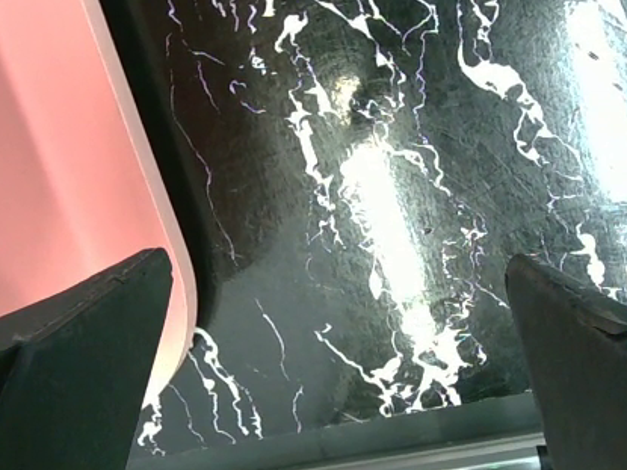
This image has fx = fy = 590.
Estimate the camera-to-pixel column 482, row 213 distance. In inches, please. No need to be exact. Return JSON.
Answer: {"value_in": 12}
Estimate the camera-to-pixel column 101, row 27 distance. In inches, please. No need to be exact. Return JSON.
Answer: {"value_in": 11}
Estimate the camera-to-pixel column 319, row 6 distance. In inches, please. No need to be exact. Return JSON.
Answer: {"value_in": 11}
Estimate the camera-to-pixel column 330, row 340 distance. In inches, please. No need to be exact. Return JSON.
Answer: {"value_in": 14}
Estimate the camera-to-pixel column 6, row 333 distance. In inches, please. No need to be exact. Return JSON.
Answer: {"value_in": 4}
